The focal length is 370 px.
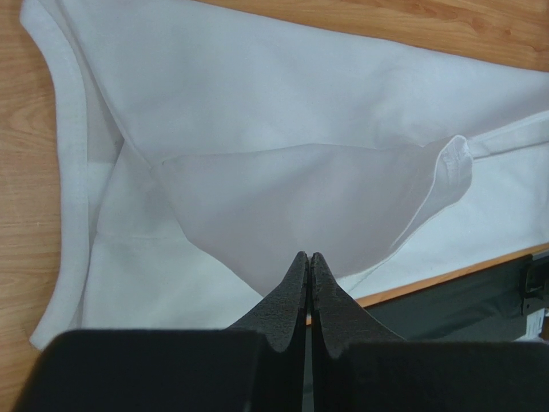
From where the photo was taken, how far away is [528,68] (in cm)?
38.8

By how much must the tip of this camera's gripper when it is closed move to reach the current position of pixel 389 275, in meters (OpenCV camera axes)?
(0.096, 0.047, 0.200)

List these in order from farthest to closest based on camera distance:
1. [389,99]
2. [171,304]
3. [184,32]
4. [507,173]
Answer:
[507,173] > [389,99] > [171,304] > [184,32]

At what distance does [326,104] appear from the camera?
28.2 centimetres

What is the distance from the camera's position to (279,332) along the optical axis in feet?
0.228

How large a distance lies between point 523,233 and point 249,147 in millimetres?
385

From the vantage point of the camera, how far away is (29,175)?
216 millimetres

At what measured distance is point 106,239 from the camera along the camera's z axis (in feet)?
0.782

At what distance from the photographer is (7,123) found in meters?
0.208

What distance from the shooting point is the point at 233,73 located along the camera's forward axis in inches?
9.83

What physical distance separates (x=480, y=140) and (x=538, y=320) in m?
0.306

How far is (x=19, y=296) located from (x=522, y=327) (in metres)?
0.553

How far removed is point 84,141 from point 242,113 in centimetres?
9.6

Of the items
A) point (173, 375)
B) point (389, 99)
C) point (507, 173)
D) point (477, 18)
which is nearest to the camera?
point (173, 375)

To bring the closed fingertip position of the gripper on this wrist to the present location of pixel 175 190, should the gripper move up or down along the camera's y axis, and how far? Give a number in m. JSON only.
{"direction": "up", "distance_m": 0.030}

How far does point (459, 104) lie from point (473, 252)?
16.7 centimetres

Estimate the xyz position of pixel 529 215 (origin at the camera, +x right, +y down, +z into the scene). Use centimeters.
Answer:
(32.1, 1.2, 43.5)

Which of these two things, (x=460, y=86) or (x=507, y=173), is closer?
(x=460, y=86)

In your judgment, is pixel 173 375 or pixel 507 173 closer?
pixel 173 375

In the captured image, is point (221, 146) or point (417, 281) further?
point (417, 281)

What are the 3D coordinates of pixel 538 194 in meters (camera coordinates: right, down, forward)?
(0.333, -0.014, 0.435)

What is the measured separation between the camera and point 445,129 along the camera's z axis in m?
0.343

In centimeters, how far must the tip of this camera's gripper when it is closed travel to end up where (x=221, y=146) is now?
13.1

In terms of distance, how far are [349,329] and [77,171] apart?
0.228 metres

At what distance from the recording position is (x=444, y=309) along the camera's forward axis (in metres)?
0.391

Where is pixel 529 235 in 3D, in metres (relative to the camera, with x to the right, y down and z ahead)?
(0.327, 0.038, 0.443)

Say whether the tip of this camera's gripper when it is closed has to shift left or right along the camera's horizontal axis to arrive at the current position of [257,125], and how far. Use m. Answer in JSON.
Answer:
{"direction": "left", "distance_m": 0.025}
